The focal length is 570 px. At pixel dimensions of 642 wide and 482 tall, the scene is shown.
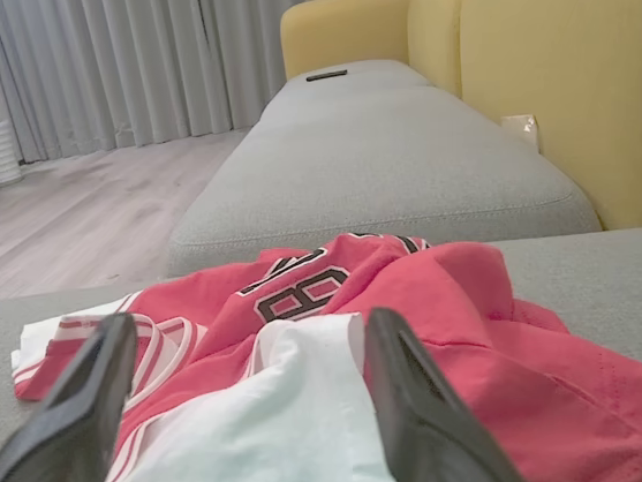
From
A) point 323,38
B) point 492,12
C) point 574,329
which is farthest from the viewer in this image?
point 323,38

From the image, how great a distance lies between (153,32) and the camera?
3766 mm

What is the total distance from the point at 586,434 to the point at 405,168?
0.603m

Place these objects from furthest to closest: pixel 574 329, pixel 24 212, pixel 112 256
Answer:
pixel 24 212
pixel 112 256
pixel 574 329

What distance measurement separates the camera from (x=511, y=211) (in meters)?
0.709

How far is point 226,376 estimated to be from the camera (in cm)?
27.9

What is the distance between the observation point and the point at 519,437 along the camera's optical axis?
0.761ft

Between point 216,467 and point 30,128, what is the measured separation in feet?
14.570

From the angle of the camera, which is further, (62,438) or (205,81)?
(205,81)

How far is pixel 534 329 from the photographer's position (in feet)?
0.992

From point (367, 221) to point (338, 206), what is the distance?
4.7 cm

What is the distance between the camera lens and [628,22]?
2.191 feet

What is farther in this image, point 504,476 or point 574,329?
point 574,329

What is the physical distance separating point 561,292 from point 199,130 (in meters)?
3.823

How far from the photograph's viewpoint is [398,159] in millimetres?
862

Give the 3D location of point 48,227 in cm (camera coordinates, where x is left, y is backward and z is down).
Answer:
(113.4, -224.9, -6.0)

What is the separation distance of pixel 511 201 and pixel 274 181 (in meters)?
0.324

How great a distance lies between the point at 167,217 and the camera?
211.0cm

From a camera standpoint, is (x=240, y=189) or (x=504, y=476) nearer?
(x=504, y=476)

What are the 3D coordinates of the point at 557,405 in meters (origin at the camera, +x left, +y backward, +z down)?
(-0.095, -0.239, 0.067)

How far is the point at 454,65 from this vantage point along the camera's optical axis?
1715mm

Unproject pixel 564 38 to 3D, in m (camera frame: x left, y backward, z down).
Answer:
(-0.333, -0.856, -0.279)

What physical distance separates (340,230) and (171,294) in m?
0.375
